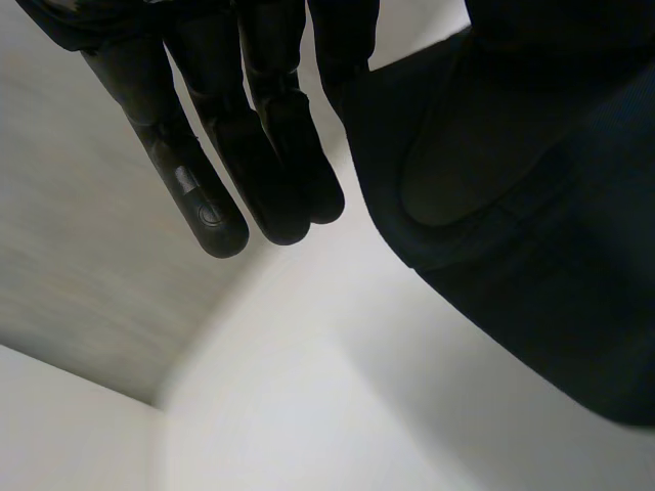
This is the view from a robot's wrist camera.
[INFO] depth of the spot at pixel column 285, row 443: 14.4 in.
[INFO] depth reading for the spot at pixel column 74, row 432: 19.4 in.
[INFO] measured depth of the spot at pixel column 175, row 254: 24.0 in.
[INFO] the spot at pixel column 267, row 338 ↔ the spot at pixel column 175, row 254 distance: 8.4 in.
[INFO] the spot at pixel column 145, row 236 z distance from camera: 23.1 in.
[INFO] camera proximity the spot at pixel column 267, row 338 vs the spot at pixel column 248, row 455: The spot at pixel column 248, row 455.
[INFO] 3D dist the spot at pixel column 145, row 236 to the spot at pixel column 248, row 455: 13.8 in.
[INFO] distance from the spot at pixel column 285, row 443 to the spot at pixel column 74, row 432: 12.1 in.
